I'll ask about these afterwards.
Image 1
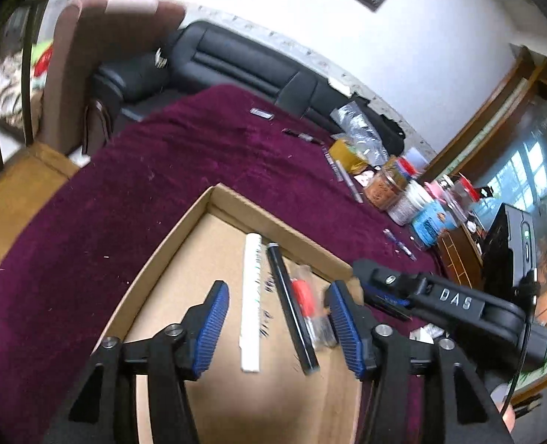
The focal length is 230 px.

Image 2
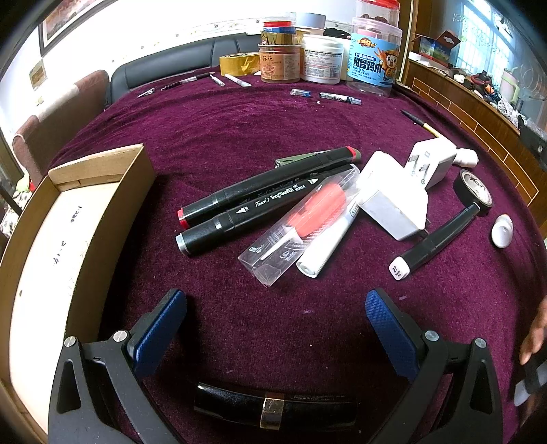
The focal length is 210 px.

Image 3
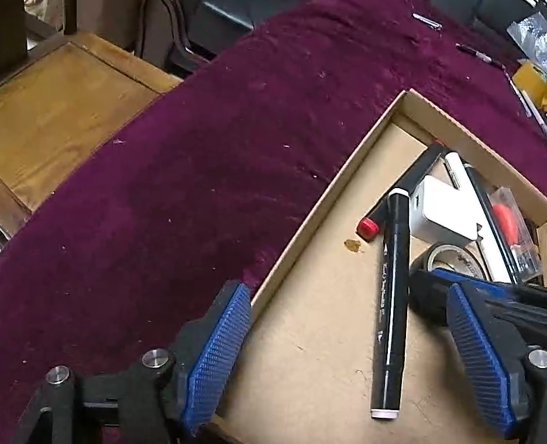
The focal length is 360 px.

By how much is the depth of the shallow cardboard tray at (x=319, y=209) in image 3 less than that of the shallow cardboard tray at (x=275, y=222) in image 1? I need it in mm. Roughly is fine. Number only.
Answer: 36
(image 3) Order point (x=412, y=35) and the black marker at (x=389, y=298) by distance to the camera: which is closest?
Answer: black marker at (x=389, y=298)
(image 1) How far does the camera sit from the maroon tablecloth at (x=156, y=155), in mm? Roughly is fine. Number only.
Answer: 249
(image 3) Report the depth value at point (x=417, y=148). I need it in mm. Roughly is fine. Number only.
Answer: 299
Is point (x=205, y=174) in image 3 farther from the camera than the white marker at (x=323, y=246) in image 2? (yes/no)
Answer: Yes.
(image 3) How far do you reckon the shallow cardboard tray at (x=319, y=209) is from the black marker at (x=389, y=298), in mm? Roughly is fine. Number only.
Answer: 64
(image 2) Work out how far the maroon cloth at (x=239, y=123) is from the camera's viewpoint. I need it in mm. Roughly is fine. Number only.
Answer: 221
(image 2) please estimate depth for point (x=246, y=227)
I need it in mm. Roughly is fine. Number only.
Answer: 127
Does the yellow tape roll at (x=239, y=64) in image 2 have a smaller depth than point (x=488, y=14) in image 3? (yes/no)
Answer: Yes.
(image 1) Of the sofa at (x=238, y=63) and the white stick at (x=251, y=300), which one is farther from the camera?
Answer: sofa
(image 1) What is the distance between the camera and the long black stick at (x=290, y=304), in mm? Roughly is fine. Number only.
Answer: 209
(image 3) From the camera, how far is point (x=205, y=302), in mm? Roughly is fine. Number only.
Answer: 177
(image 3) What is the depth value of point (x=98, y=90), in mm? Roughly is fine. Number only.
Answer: 568
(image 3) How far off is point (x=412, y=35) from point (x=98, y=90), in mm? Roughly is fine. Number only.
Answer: 537
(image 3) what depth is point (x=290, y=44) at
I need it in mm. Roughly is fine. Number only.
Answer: 321
